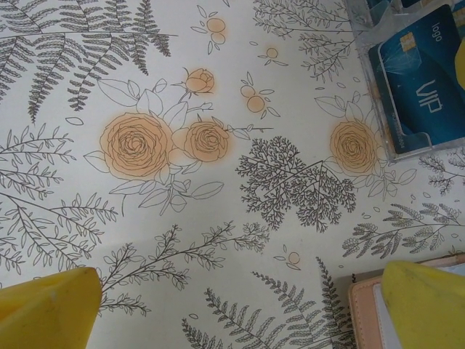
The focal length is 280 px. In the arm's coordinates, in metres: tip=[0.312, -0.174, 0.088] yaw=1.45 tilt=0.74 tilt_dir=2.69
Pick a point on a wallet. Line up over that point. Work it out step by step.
Wallet: pixel (373, 329)
Going straight down, the gripper lands at: (204, 264)
Error right in the image ≈ 0.096 m
Error up in the image ≈ -0.039 m
Image right, in the arm's axes = (cos(yaw), sin(yaw)) = (cos(1.45), sin(1.45)) = (0.121, 0.993)
Image up, in the arm's axes = (-sin(yaw), cos(yaw)) = (-0.993, 0.121)
Move = error right × image right + error up × image up = 0.096 × (0.121, 0.993) + (-0.039) × (-0.993, 0.121) = (0.050, 0.091) m
Target = tip + move = (0.312, -0.174) + (0.050, 0.091) = (0.362, -0.083) m
Distance to move = √(0.050² + 0.091²) = 0.104 m
Lined up before the move (within 0.02 m)? 0.104 ≥ 0.02, so no
